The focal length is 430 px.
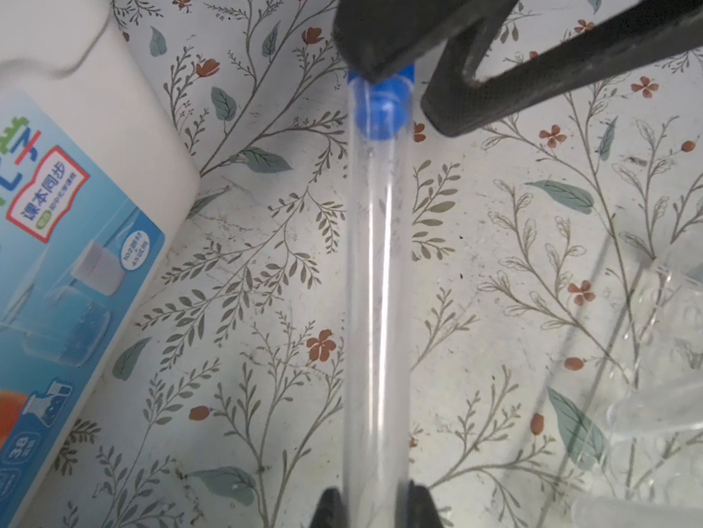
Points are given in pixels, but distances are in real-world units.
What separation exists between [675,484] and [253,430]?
7.01 inches

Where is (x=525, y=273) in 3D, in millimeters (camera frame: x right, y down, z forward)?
(86, 4, 208)

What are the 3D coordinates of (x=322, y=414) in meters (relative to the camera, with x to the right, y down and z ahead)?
(-0.013, 0.064, 0.197)

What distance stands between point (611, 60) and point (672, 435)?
14.8 cm

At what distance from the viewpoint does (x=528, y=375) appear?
189 mm

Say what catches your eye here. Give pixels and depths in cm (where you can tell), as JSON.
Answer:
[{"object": "flowery counter", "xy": [619, 182], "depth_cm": 21.9}, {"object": "skinny see-through test tube", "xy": [373, 294]}]

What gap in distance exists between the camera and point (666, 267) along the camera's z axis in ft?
0.65

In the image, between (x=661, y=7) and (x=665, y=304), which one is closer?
(x=661, y=7)

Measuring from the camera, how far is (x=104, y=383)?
220mm

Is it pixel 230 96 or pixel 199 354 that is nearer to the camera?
pixel 199 354

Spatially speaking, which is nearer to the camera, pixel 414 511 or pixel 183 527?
pixel 414 511

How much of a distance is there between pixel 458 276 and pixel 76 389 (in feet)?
0.60

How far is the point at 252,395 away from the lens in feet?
0.68

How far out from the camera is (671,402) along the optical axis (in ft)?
0.57

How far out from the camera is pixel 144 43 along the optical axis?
12.50 inches

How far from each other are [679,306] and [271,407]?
19.3cm

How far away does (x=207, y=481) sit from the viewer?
194 mm

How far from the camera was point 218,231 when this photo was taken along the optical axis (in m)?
0.24
